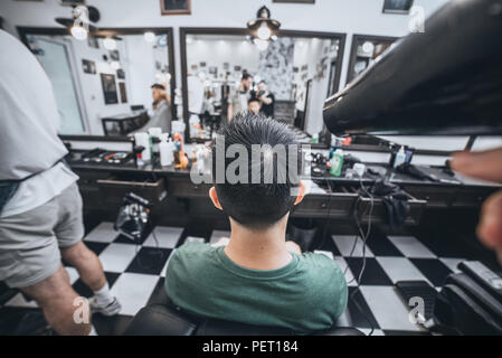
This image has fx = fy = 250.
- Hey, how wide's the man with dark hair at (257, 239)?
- Something like 47.8 cm.
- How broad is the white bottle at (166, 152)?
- 7.0 cm or so.
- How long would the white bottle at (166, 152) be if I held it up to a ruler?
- 16.6 cm.
